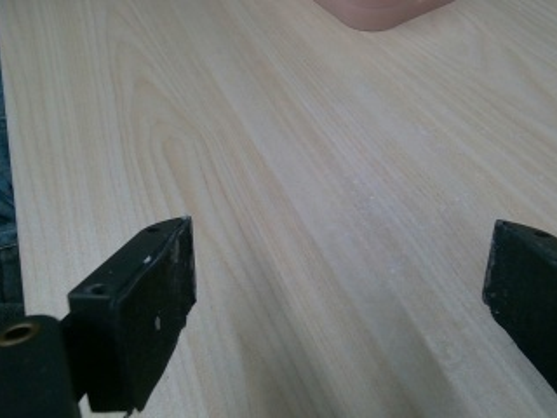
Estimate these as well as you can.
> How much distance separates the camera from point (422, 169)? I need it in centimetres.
Point (422, 169) sits about 16.0 centimetres away.
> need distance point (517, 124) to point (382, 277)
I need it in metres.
About 0.102 metres apart.
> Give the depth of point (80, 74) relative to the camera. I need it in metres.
Roughly 0.215 metres.
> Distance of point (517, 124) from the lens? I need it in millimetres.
Roughly 168 millimetres from the viewpoint.
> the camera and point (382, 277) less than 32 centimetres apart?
yes
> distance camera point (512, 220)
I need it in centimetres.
Approximately 14.4 centimetres.
